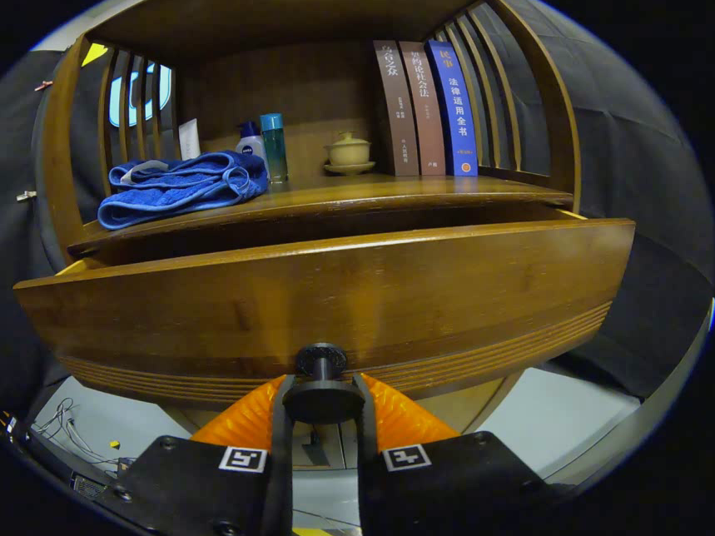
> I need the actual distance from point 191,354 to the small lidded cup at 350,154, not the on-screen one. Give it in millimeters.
392 millimeters
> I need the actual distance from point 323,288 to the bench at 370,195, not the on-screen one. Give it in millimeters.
118 millimeters
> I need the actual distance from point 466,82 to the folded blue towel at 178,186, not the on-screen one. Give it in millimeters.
415 millimeters
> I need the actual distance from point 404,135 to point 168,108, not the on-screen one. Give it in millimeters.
445 millimeters
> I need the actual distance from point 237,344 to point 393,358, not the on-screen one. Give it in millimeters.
86 millimeters
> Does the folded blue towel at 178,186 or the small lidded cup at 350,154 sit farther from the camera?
The small lidded cup
